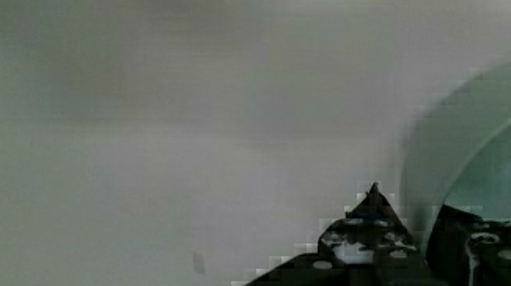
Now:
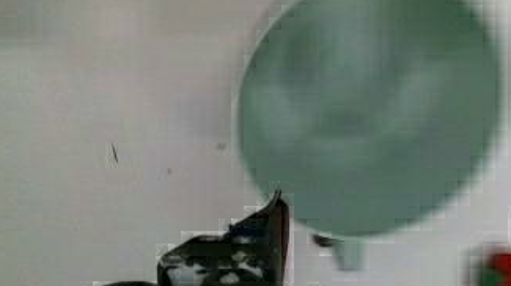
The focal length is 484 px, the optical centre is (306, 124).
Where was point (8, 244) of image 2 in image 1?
out of view
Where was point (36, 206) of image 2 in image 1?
out of view
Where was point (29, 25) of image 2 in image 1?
out of view
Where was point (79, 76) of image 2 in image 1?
out of view
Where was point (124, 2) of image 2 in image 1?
out of view
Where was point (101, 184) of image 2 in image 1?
out of view
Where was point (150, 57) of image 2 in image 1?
out of view
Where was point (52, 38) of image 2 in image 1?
out of view
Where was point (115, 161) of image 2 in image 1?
out of view
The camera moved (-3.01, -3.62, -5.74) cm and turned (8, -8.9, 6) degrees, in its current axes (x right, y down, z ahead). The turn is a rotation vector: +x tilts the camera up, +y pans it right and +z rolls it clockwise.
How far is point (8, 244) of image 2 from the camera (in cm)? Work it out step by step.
Match in image 1: out of view, so can't triangulate
Depth: about 28.7 cm
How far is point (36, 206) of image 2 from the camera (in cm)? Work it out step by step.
Match in image 1: out of view, so can't triangulate
Depth: about 29.2 cm
